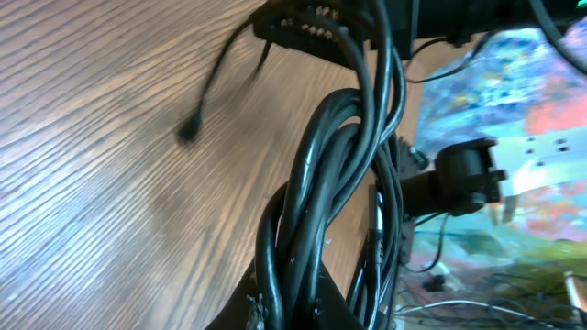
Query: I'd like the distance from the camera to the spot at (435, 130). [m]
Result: About 1.053 metres.
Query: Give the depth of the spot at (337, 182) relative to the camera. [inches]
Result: Close to 3.3 inches.
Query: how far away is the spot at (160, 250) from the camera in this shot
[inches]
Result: Somewhere near 10.1 inches.
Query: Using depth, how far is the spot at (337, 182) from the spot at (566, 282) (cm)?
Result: Roughly 158.3 centimetres.
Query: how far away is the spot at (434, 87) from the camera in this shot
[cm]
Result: 102.7 centimetres or so.
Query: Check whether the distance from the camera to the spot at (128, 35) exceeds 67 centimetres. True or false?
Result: False
